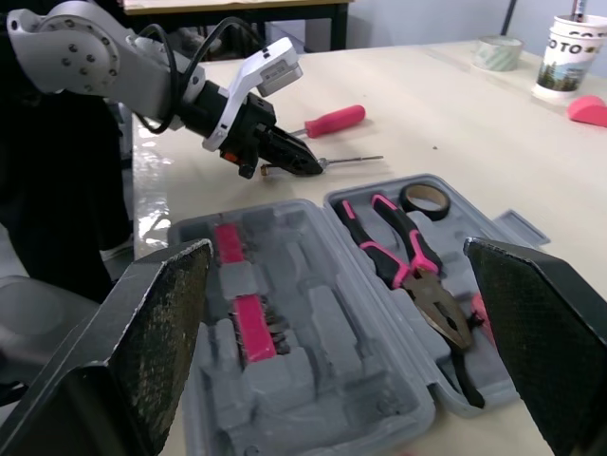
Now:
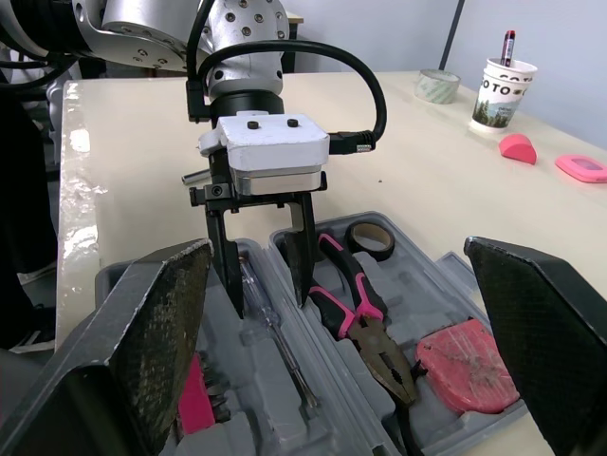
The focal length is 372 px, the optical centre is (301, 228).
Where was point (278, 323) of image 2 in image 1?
[334, 273]
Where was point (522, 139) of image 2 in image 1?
[594, 100]
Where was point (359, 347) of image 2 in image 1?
[414, 296]
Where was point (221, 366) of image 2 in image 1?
[280, 310]
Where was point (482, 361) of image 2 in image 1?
hidden
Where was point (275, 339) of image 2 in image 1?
[331, 287]
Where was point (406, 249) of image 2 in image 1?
[462, 209]
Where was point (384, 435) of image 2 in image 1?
[439, 374]
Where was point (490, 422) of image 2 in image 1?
hidden
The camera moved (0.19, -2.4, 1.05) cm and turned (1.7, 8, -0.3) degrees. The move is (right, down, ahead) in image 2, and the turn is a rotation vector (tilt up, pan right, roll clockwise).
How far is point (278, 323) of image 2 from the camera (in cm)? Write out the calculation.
Same point in image 1: (334, 273)
Lens distortion: small
Without the rotation = (334, 273) rotated by (-1.7, -8, 0.3) degrees = (282, 284)
Parallax in y = 284 - 323 = -39 px
Pixels from centre = 284 - 228 = 56 px
Depth = (focal length · move down - pixels from centre · move ahead) / parallax = (372 · (-2.4) - 56 · 1.05) / (-39) = (-892.8 - 58.8) / (-39) = -951.6 / (-39) = 24.4 cm
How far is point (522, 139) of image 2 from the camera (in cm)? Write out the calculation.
Same point in image 1: (594, 100)
Lens distortion: too large to triangulate
Depth by eye ≈ 51.4 cm
